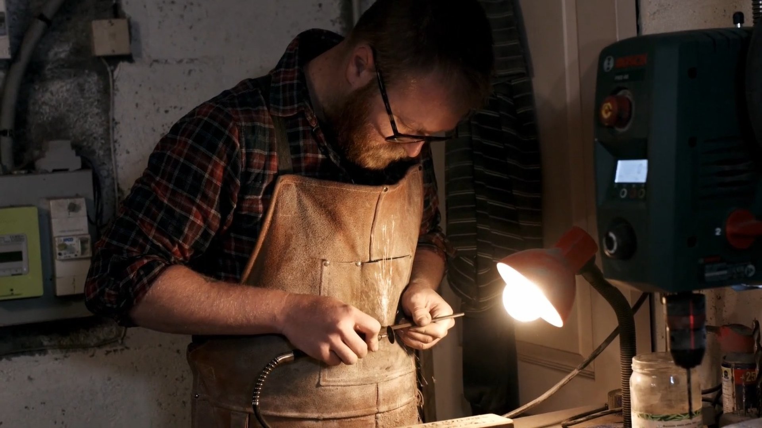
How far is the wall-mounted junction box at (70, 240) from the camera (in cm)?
200.2
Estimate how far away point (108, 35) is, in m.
2.033
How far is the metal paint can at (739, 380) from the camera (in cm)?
129.0
